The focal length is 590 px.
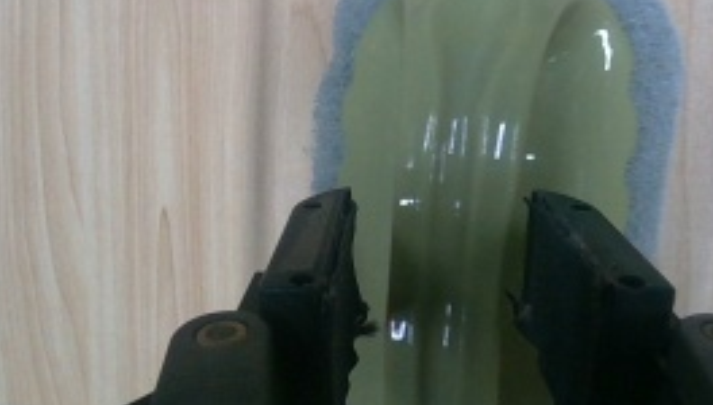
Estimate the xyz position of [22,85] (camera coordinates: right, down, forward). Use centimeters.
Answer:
(-14.3, -5.0, 26.0)

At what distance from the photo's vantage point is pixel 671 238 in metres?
0.152

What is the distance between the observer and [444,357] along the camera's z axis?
99 mm

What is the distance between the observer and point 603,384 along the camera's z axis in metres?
0.075

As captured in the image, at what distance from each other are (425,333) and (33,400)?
0.256 metres

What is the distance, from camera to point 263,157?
0.207 m

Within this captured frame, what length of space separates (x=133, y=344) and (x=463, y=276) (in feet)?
0.628

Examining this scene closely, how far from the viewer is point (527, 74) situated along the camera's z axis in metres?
0.096

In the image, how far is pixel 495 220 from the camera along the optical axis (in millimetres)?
96

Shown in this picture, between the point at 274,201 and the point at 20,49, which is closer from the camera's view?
the point at 274,201

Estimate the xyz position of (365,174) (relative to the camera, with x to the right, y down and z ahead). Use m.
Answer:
(0.002, -0.005, 0.107)

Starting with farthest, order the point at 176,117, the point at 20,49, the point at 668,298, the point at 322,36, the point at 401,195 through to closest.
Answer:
1. the point at 20,49
2. the point at 176,117
3. the point at 322,36
4. the point at 401,195
5. the point at 668,298

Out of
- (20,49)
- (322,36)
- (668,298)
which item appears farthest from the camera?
(20,49)

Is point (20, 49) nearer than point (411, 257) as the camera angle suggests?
No

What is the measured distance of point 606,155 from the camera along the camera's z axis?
0.345ft

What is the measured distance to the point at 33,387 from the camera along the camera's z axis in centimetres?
28.1

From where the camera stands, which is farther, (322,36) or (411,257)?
(322,36)

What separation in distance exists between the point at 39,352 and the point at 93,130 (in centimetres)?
11.1

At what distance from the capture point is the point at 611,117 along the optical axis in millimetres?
106

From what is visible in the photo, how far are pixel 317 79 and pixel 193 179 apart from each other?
0.064 m

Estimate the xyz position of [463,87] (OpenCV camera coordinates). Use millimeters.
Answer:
(18, -19, 96)
